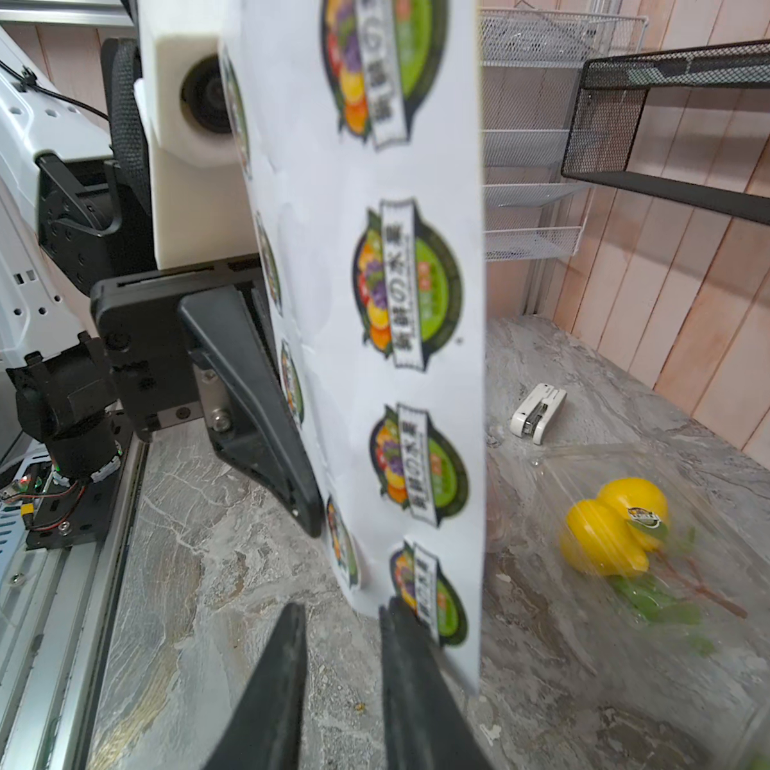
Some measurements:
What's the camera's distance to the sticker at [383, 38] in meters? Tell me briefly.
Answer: It's about 0.05 meters away.
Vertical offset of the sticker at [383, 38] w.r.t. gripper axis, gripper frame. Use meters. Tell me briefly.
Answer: I'd say 0.10 meters up.
